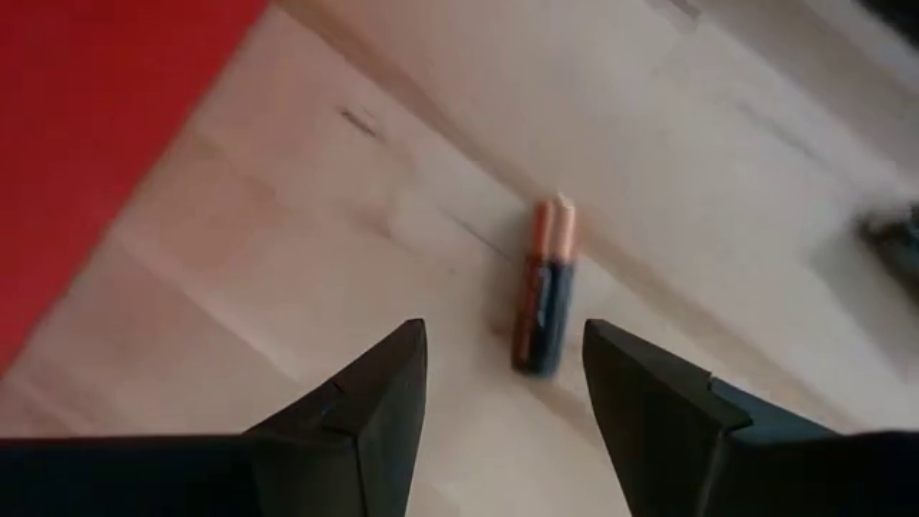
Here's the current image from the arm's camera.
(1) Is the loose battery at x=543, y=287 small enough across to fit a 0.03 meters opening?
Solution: Yes
